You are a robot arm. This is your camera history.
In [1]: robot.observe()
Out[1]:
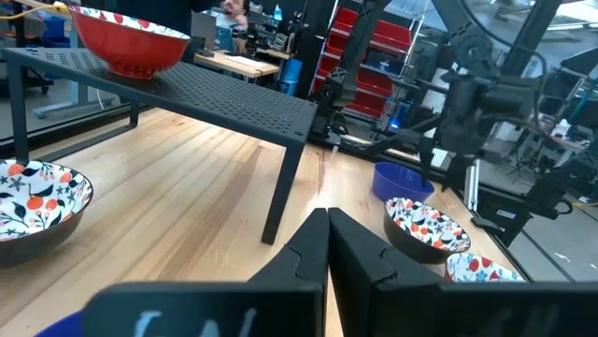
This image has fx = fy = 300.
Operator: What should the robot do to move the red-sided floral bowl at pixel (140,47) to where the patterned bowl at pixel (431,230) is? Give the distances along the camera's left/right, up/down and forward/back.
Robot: right 35.3 centimeters; down 21.3 centimeters; forward 13.2 centimeters
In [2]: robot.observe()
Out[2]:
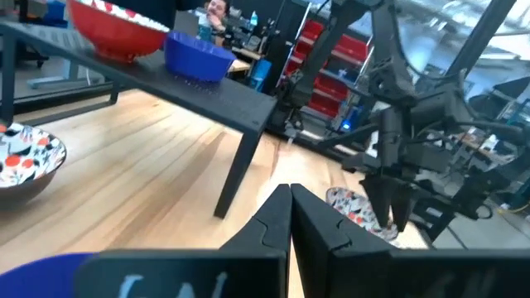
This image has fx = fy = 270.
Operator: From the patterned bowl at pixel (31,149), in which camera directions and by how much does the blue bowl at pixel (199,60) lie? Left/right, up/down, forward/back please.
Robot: right 14.9 centimeters; up 13.2 centimeters; forward 11.6 centimeters
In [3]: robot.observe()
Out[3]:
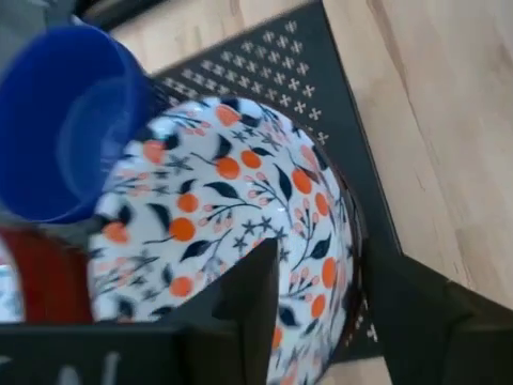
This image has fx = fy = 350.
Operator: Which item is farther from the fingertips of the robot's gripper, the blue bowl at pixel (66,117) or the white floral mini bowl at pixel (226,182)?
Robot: the blue bowl
